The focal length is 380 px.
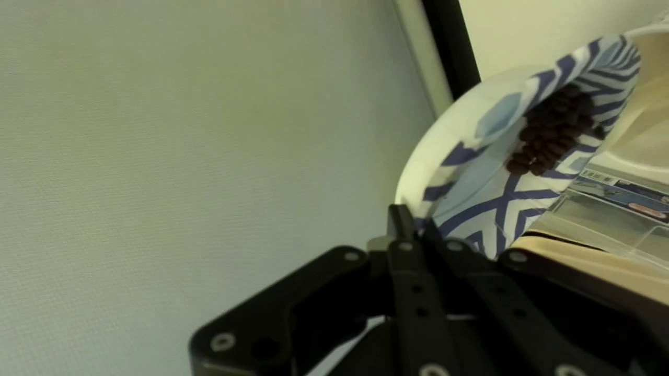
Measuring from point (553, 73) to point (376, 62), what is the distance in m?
0.348

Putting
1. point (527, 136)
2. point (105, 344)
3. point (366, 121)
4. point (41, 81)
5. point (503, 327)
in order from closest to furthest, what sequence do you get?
1. point (503, 327)
2. point (527, 136)
3. point (41, 81)
4. point (105, 344)
5. point (366, 121)

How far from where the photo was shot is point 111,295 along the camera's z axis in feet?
1.101

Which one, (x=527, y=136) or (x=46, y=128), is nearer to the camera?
(x=527, y=136)

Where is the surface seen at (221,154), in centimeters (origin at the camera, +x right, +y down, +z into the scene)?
(-11.3, -3.4, 37.4)

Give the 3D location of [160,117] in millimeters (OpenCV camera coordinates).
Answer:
(-157, -64, 341)

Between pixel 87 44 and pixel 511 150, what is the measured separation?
1.059 ft

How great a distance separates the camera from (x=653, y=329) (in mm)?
90

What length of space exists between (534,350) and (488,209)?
0.142 metres

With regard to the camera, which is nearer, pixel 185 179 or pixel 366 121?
pixel 185 179

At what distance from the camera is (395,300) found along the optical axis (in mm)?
93

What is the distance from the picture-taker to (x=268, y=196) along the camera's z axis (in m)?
0.407

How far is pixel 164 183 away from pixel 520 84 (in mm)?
310

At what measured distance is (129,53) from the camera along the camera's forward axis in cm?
32.3

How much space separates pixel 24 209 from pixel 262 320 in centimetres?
30.2

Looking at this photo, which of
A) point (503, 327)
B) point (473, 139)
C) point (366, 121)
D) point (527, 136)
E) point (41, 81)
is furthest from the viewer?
point (366, 121)

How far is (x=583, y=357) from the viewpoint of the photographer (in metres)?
0.073

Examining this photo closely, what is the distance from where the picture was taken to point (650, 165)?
9.23 inches

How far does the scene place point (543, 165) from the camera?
7.81 inches

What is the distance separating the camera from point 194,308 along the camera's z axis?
1.244ft

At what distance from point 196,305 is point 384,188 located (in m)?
0.259

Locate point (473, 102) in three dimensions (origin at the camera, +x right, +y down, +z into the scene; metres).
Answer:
(0.051, -0.033, 0.144)
